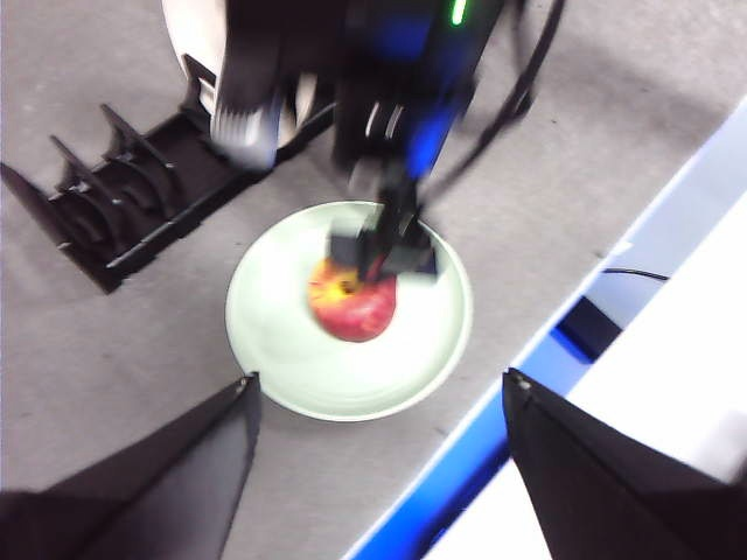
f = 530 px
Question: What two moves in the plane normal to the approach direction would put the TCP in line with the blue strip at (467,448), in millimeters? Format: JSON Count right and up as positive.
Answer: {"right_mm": 66, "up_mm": -196}

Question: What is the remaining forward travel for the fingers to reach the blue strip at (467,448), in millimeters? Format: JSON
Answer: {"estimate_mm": 227}

